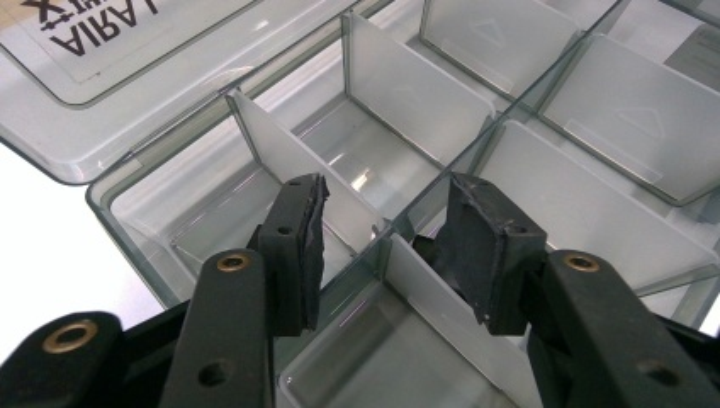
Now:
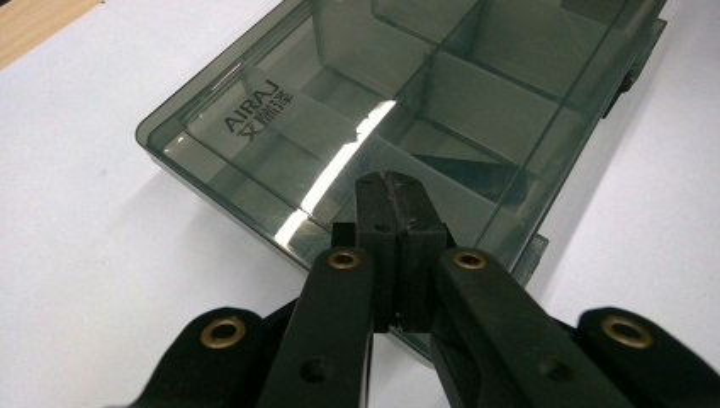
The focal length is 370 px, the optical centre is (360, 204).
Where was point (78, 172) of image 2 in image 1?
[23, 191]
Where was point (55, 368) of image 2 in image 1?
out of view
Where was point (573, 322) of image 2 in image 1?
out of view
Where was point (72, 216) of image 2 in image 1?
out of view
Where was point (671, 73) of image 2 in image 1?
out of view
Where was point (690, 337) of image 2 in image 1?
out of view
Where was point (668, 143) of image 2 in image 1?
out of view
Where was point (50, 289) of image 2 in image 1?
out of view
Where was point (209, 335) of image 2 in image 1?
on the gripper
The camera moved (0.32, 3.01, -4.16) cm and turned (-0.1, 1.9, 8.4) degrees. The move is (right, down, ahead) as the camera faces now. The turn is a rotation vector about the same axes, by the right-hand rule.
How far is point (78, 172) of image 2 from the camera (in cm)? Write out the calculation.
Match in image 1: (23, 191)
Lens distortion: small
Without the rotation = (23, 191) rotated by (0.1, -1.9, -8.4) degrees = (2, 242)
Disparity in x = 2 - 78 = -76 px
Pixels from centre = 2 - 360 = -358 px
Depth = (focal length * move right - pixels from centre * move ahead) / disparity = (370 * 0.32 - (-358) * (-4.16)) / (-76) = (118.4 - 1489.28) / (-76) = -1370.88 / (-76) = 18.0 cm
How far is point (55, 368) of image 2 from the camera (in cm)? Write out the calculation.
Match in image 1: out of view, so can't triangulate
Estimated depth: about 14.2 cm
